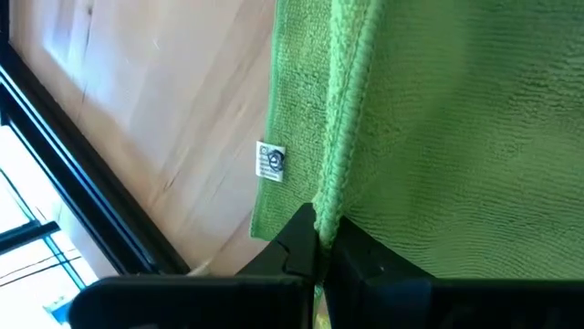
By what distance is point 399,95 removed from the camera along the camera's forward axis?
117mm

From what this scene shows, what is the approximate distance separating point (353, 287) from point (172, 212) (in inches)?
8.29

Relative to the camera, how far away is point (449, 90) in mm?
112

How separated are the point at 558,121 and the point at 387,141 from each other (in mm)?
57

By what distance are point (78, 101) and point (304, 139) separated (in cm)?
23.1

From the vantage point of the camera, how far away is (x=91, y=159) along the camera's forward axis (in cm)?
27.4

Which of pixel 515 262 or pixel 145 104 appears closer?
pixel 515 262

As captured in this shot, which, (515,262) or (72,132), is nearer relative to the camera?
(515,262)

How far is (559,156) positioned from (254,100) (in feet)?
0.452

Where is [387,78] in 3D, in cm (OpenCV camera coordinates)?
(3.6, -3.5, 11.5)

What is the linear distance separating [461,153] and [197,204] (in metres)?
0.178

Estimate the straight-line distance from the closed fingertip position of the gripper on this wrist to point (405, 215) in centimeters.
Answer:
4.6

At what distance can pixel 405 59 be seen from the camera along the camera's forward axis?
11.2cm

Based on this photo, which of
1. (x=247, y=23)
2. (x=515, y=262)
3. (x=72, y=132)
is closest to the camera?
(x=515, y=262)

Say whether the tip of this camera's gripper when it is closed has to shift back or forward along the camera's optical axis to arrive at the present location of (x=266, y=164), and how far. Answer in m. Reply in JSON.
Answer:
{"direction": "forward", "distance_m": 0.064}

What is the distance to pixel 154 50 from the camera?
19.5 cm

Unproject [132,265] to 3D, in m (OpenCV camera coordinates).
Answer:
(-0.148, 0.090, 0.268)

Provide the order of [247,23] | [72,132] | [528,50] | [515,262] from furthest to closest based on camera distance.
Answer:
[72,132] > [247,23] > [515,262] > [528,50]

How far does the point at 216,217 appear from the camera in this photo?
21.6 centimetres

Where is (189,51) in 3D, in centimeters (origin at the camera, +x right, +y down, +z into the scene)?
(-6.5, -7.1, 18.1)

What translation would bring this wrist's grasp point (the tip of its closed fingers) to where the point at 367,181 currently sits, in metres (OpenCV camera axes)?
(0.022, -0.013, 0.022)

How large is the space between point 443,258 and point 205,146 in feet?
0.503

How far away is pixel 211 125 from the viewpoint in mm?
191

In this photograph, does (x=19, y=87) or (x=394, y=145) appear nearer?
(x=394, y=145)

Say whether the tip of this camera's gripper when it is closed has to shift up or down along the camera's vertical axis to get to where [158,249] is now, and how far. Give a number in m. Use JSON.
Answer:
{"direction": "down", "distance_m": 0.052}

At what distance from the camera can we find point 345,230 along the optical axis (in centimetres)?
8.2

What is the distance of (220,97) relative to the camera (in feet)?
0.591
